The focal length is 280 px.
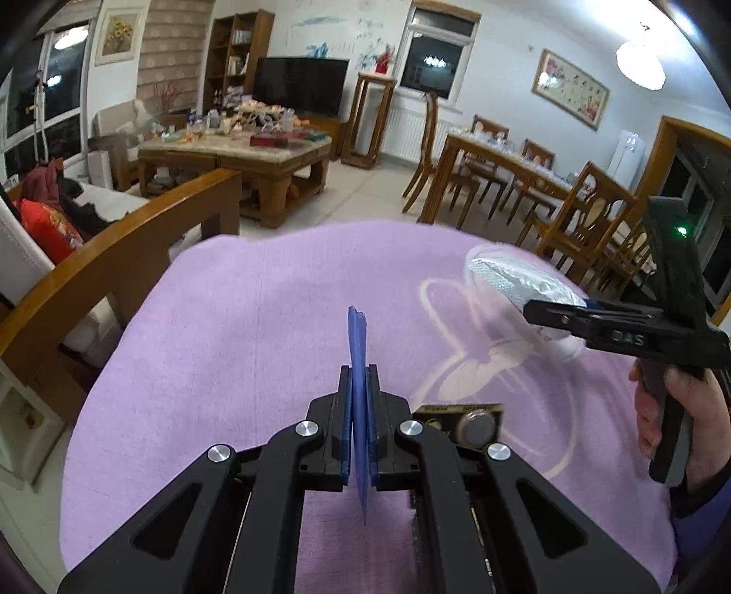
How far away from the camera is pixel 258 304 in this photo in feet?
0.596

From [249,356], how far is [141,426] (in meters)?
0.077

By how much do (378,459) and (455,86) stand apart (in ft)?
12.110

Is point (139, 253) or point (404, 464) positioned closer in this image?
point (404, 464)

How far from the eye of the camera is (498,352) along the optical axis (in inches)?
7.96

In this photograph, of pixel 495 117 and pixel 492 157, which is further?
pixel 495 117

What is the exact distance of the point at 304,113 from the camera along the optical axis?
264.5cm

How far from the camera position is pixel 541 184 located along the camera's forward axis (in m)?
1.447

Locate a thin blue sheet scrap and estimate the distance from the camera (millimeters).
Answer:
(357, 347), 125 millimeters

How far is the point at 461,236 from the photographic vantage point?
0.304m

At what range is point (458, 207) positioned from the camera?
2600mm

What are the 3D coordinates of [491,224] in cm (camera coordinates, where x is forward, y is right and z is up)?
(253.1, 132.5, 82.5)

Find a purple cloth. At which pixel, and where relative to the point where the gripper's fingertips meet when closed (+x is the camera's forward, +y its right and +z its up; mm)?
(227, 342), offset (26, -79, 14)

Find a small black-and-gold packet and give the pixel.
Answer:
(466, 422)

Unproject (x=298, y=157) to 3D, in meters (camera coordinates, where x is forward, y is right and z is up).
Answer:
(1.477, -0.355, 0.878)

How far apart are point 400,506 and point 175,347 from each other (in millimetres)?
154

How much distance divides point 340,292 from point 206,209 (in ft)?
2.226

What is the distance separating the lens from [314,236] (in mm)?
244

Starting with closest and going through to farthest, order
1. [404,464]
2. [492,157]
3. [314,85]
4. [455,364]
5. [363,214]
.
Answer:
1. [404,464]
2. [455,364]
3. [492,157]
4. [363,214]
5. [314,85]

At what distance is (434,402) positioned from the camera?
0.163 metres
